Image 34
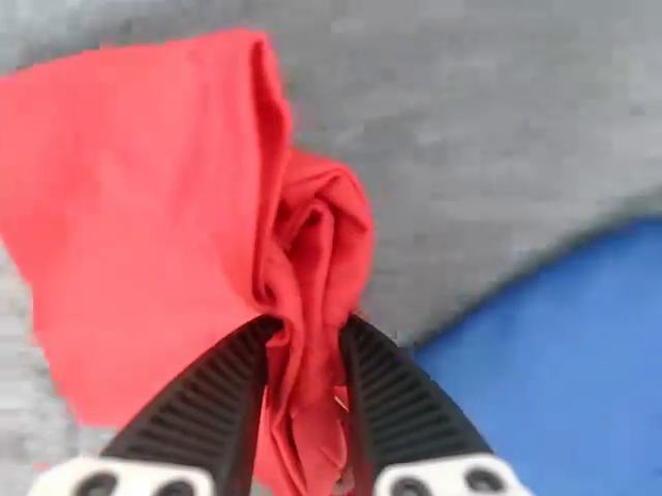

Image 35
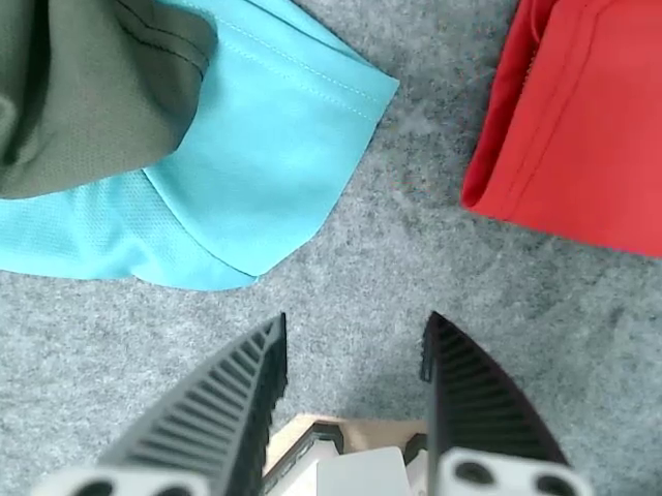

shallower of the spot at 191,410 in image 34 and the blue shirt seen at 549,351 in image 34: spot at 191,410 in image 34
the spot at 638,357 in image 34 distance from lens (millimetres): 203
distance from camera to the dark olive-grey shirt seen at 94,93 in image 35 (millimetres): 143
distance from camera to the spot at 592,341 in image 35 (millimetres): 228
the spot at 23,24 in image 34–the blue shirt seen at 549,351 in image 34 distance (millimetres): 249
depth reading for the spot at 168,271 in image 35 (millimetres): 184
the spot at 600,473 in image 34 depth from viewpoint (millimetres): 222
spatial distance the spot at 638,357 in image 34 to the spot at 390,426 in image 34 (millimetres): 166
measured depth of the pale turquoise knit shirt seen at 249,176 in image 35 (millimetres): 184
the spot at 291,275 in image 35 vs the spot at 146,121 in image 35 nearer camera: spot at 146,121 in image 35
